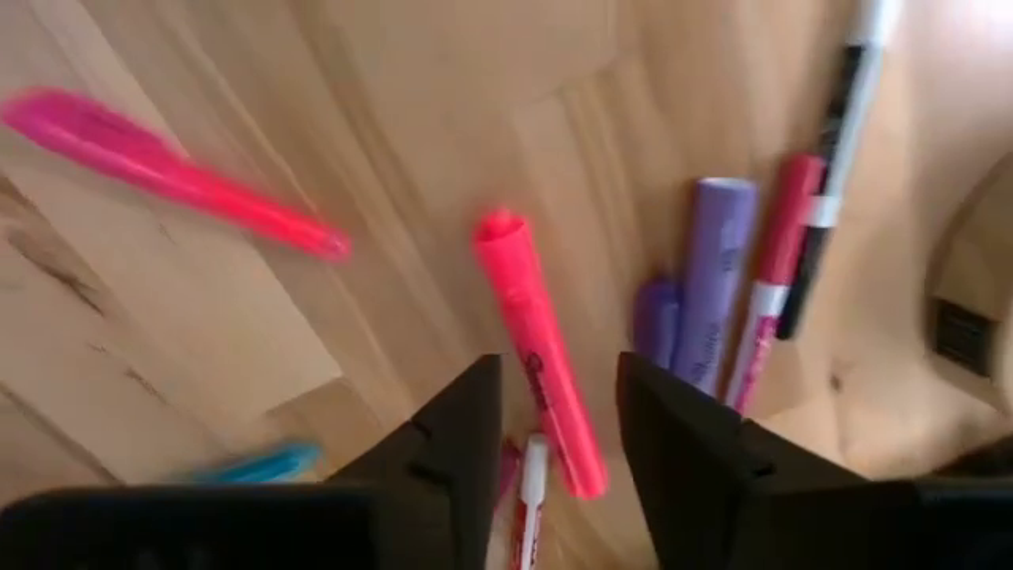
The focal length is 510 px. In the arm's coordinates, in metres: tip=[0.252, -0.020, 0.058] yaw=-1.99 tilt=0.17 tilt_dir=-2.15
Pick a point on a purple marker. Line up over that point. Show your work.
Purple marker: at (714, 271)
Where the gripper would land: (515, 274)
Error right in the image ~ 0.069 m
Error up in the image ~ -0.002 m
Image right, in the arm's axes = (cos(yaw), sin(yaw)) = (cos(-1.99), sin(-1.99)) = (-0.407, -0.913)
Image up, in the arm's axes = (-sin(yaw), cos(yaw)) = (0.913, -0.407)
Move = error right * image right + error up * image up = 0.069 * (-0.407, -0.913) + (-0.002) * (0.913, -0.407) = (-0.030, -0.062) m
Goal = tip + move = (0.252, -0.020) + (-0.030, -0.062) = (0.222, -0.082) m
Length of the move = sqrt((-0.030)**2 + (-0.062)**2) = 0.069 m
Lined up to begin with (within 0.02 m)? 0.069 >= 0.02, so no
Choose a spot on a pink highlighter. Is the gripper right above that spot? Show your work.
Pink highlighter: at (538, 349)
Where the gripper would land: (515, 274)
Error right in the image ~ 0.008 m
Error up in the image ~ -0.028 m
Image right, in the arm's axes = (cos(yaw), sin(yaw)) = (cos(-1.99), sin(-1.99)) = (-0.407, -0.913)
Image up, in the arm's axes = (-sin(yaw), cos(yaw)) = (0.913, -0.407)
Move = error right * image right + error up * image up = 0.008 * (-0.407, -0.913) + (-0.028) * (0.913, -0.407) = (-0.029, 0.004) m
Goal = tip + move = (0.252, -0.020) + (-0.029, 0.004) = (0.223, -0.016) m
Length of the move = sqrt((-0.029)**2 + 0.004**2) = 0.029 m
Lined up (within 0.02 m)? 0.029 >= 0.02, so no
